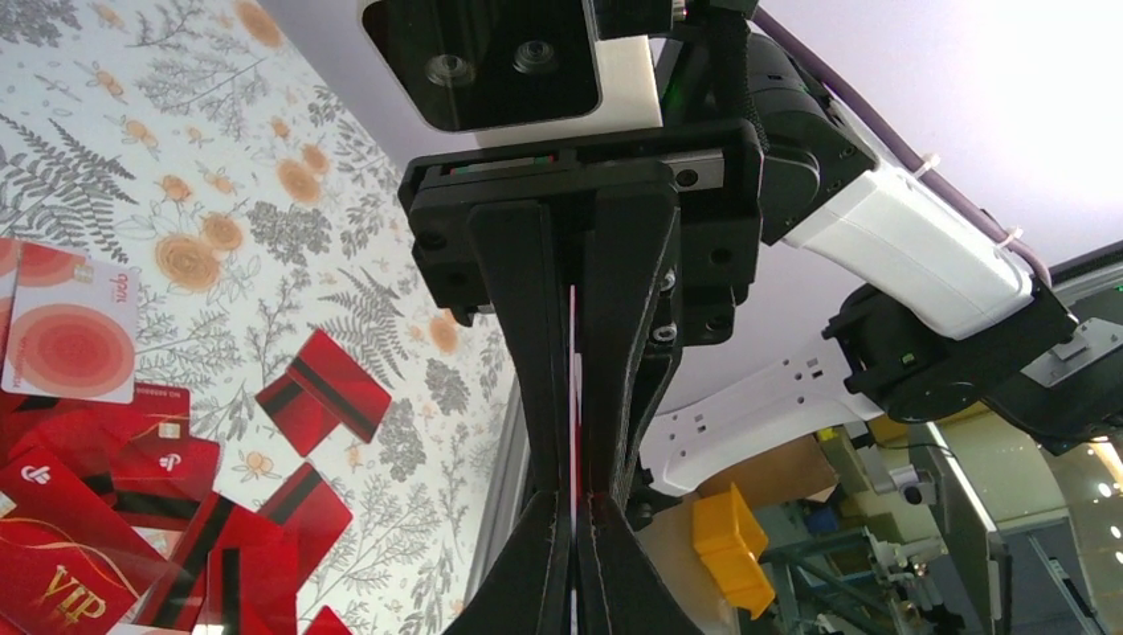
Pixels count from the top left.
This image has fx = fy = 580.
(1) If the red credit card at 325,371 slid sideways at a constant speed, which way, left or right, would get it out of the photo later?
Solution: right
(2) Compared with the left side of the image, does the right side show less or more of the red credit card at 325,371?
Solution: less
